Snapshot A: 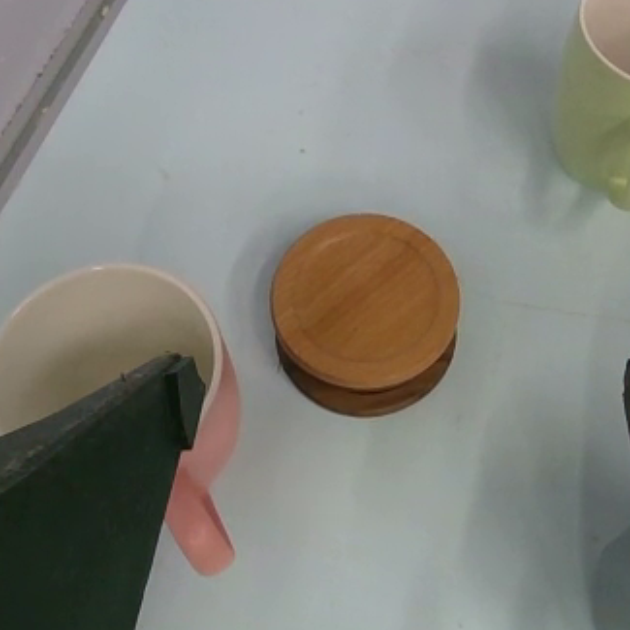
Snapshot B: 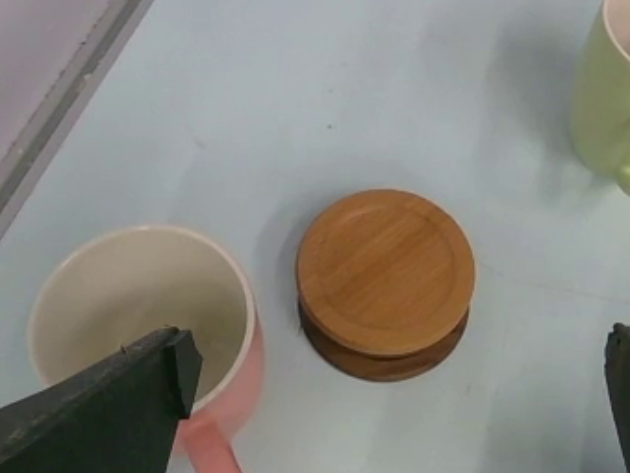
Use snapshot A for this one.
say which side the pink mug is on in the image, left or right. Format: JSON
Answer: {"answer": "left"}
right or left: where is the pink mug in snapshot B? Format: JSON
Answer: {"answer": "left"}
